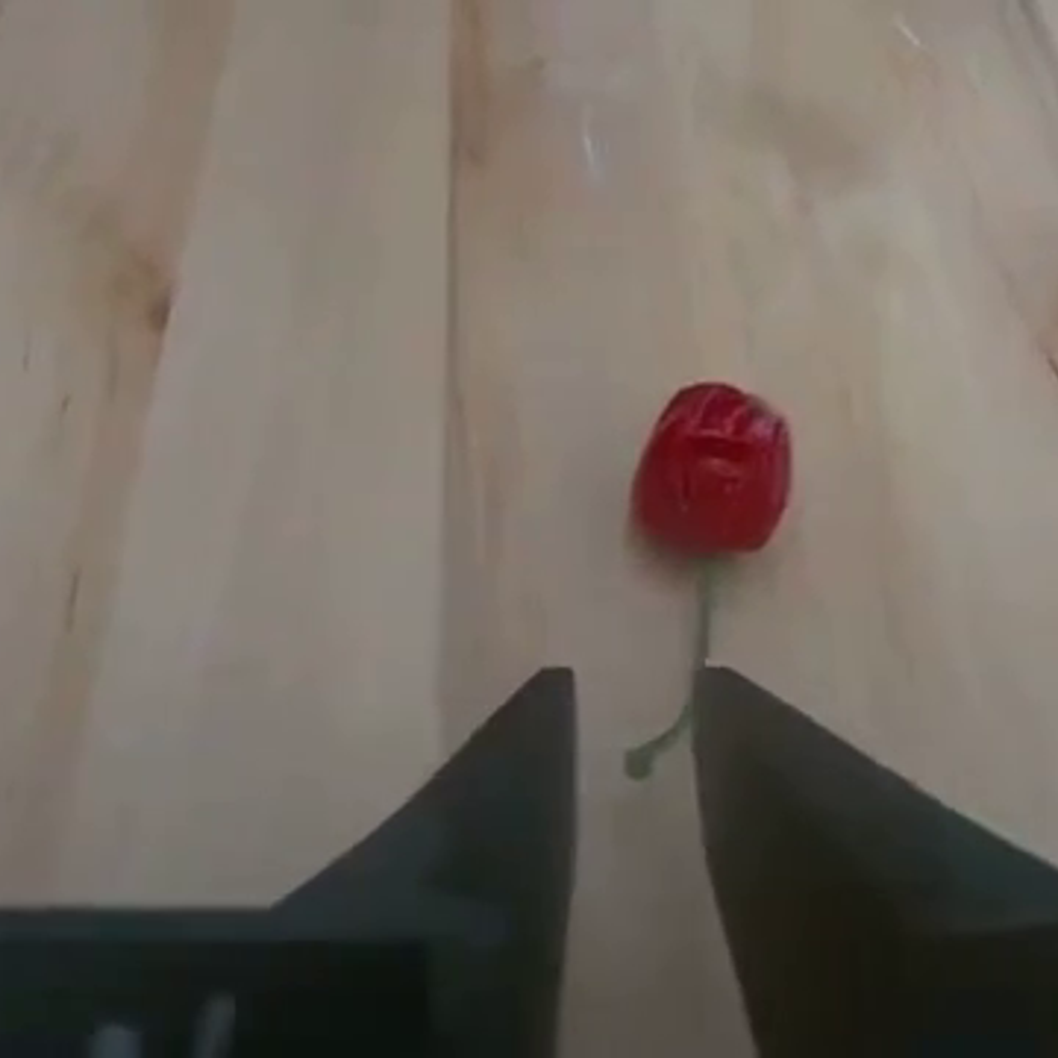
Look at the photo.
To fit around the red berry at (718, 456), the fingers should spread 2.1 cm.
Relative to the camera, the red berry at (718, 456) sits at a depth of 13.2 cm.
